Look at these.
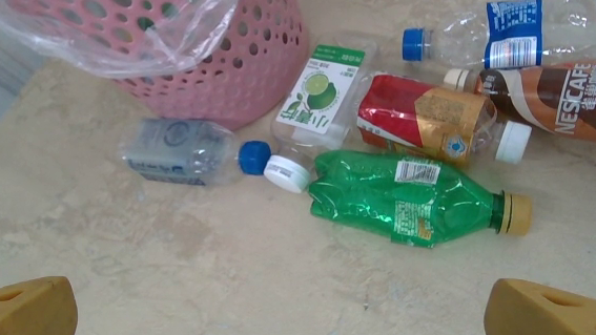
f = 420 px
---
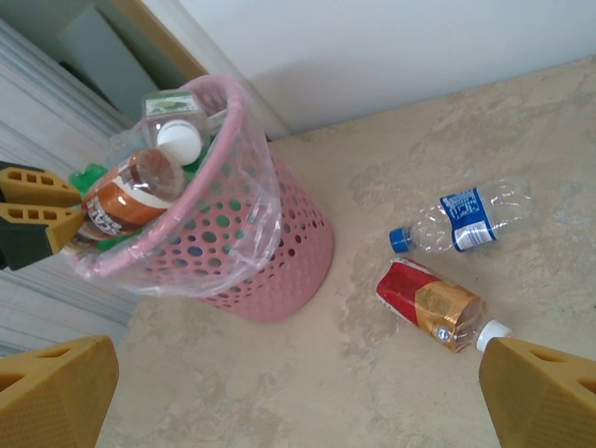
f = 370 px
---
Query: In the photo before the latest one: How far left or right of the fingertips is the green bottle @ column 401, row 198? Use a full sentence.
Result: The arm's lateral step to align the jaws with the green bottle @ column 401, row 198 is 9.2 cm to the right.
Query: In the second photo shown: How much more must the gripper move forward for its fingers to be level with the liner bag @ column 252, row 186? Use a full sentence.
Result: Along where the gripper points, the separation between its tips and the liner bag @ column 252, row 186 is 26.5 cm.
